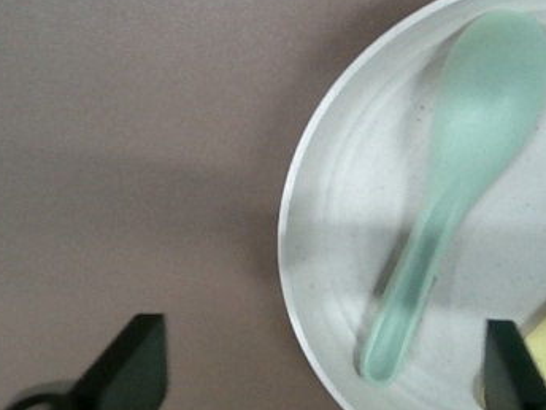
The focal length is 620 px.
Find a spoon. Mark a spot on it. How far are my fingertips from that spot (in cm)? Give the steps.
Where the fingertips would meet: pixel (325, 360), depth ≈ 16.4 cm
Spoon: pixel (497, 65), depth ≈ 21.3 cm
Ahead = object depth − fingertip depth = 21.3 − 16.4 = 4.9 cm
Right of the fingertips ≈ 5.7 cm
Down from the fingertips ≈ -8.4 cm
Distance = √(ahead² + right² + down²) = √(4.9² + 5.7² + (-8.4)²) = 11.3 cm
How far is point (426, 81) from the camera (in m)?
0.228
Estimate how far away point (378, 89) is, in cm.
22.5
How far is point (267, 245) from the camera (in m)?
0.245
